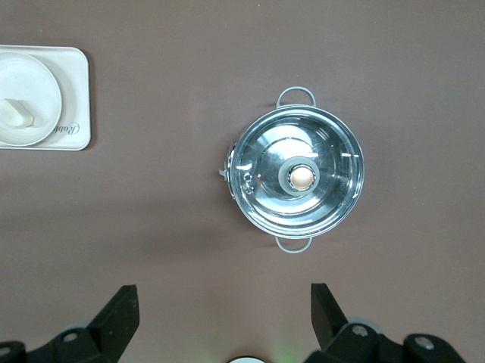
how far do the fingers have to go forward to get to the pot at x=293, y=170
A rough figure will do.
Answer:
Close to 13 inches.
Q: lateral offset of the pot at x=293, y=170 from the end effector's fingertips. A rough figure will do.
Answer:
Looks like 4 inches to the right.
